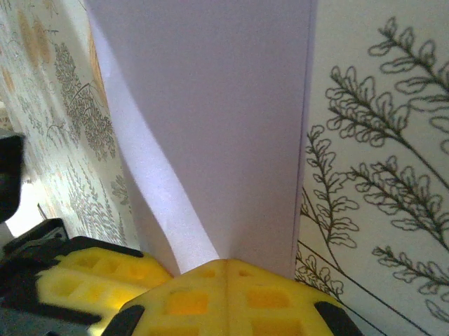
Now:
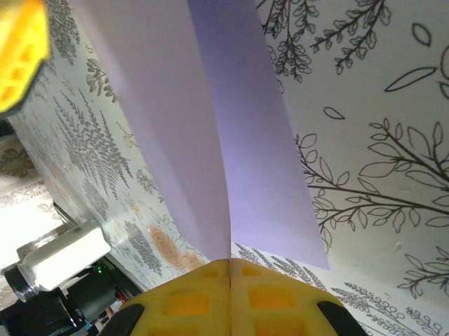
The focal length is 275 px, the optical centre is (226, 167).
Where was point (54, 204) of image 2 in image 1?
[39, 206]
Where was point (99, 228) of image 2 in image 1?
hidden
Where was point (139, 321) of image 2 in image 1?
on the gripper
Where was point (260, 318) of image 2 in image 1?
on the gripper
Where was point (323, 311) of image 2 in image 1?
on the gripper
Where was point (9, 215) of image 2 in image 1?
out of view
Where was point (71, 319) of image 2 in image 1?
out of view
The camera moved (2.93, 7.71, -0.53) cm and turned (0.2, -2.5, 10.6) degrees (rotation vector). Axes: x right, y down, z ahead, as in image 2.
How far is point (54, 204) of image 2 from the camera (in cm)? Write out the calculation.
In image 1: (39, 206)
Lens distortion: small
Without the rotation = (39, 206) rotated by (-0.2, 2.5, -10.6) degrees = (66, 238)
Shift in y = 238 − 204 = 34 px
Pixels from centre = 238 − 167 = 71 px
Depth = (focal length × move down − pixels from centre × move ahead) / shift = (275 × 7.71 − 71 × (-0.53)) / 34 = (2120.25 − (-37.63)) / 34 = 2157.88 / 34 = 63.5 cm
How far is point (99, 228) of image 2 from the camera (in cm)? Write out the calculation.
In image 1: hidden, so can't triangulate
Estimated depth ≈ 34.9 cm
